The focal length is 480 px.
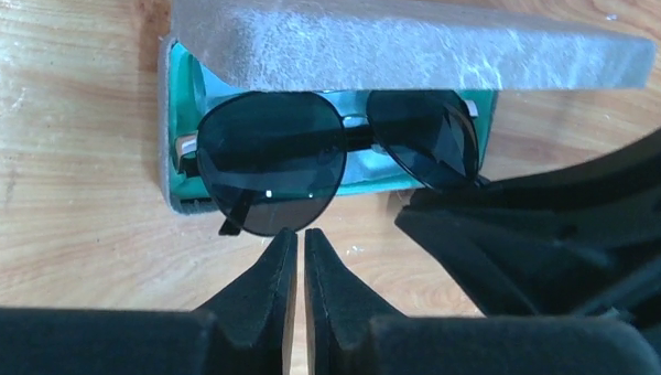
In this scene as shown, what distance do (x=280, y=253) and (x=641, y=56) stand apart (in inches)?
5.59

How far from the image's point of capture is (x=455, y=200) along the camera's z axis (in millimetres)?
229

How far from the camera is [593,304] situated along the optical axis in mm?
180

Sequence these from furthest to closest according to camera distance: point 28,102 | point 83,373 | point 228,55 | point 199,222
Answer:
point 199,222
point 28,102
point 228,55
point 83,373

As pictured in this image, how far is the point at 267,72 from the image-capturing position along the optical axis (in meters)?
0.099

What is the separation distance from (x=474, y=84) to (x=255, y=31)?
6.5 cm

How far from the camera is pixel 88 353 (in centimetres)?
3.1

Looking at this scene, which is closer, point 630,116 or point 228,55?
point 228,55

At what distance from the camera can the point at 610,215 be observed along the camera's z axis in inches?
6.73

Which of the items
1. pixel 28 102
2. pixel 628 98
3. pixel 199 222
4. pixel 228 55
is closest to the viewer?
pixel 228 55

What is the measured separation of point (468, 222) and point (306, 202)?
0.254ft

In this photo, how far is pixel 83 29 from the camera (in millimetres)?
150

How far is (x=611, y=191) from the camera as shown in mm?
192

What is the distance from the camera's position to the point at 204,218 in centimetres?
19.8

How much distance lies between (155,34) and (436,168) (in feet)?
0.425

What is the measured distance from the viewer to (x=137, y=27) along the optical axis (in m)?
0.158

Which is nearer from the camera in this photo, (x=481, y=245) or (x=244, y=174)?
(x=244, y=174)

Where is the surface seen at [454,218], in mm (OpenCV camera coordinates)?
(54, 14, 214)

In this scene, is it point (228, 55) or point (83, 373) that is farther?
point (228, 55)

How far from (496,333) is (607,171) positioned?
0.188 metres

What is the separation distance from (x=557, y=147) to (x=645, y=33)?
0.306 feet

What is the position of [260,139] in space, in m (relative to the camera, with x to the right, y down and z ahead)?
(-0.025, -0.017, 0.169)

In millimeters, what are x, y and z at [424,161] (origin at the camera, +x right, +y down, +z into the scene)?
(41, -11, 211)
